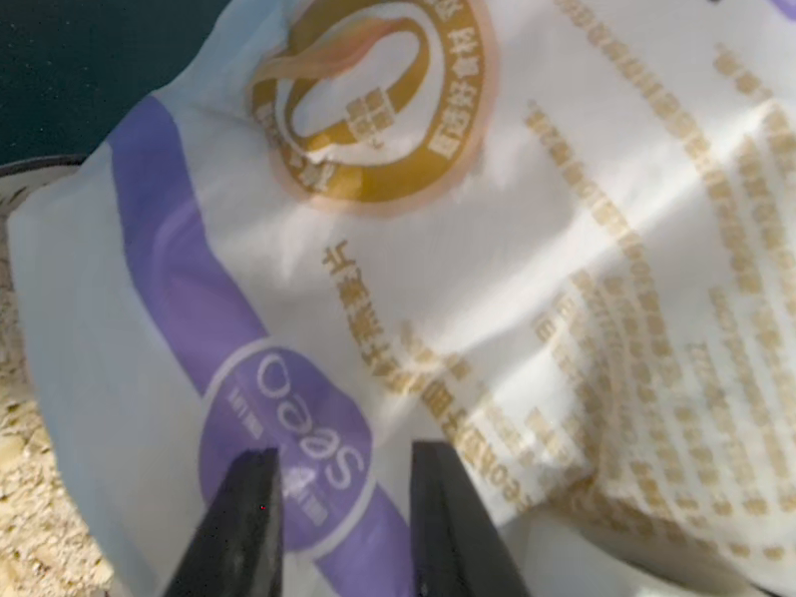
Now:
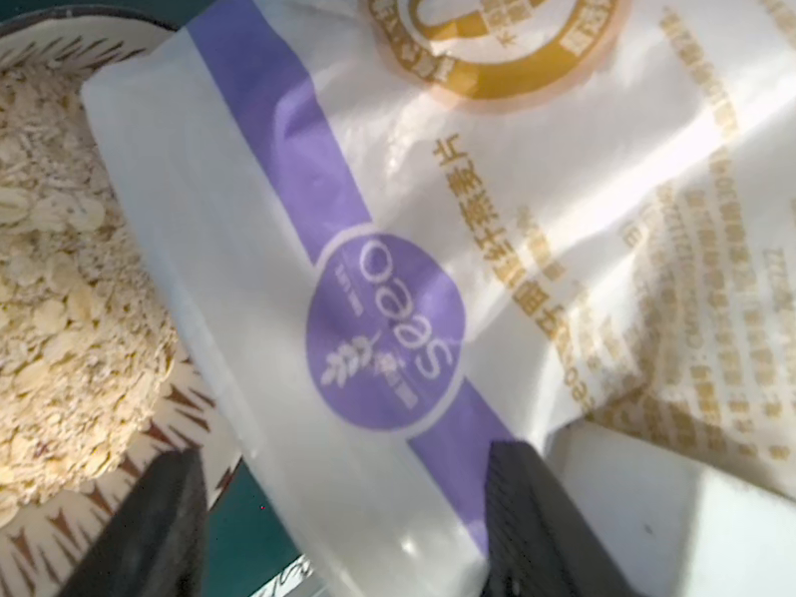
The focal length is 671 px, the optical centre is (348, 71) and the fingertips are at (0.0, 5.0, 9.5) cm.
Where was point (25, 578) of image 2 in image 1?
out of view
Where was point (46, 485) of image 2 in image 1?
out of view
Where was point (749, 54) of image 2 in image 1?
[624, 148]
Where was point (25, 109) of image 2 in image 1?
out of view
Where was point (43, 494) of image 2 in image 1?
out of view
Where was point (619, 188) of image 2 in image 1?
[501, 298]
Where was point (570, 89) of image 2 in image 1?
[446, 192]
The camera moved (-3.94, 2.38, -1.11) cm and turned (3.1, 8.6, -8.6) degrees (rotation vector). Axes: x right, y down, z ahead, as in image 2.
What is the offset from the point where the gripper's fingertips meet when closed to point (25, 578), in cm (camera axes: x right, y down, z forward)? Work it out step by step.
Same point in image 1: out of view, so can't triangulate
Estimated depth ≈ 13.9 cm
Right of the camera ≈ -6.7 cm
Down from the camera ≈ 9.8 cm
Offset = (right, down, depth) - fingertips = (-6.7, 9.8, 13.9) - (0.0, 5.0, 9.5) = (-6.7, 4.8, 4.4) cm
Between the fingers? no
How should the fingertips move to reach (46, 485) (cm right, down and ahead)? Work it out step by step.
Same point in image 1: out of view, so can't triangulate
Estimated depth ≈ 14.9 cm
Right of the camera ≈ -6.7 cm
Down from the camera ≈ 8.5 cm
Offset = (right, down, depth) - fingertips = (-6.7, 8.5, 14.9) - (0.0, 5.0, 9.5) = (-6.7, 3.5, 5.4) cm
Between the fingers? no
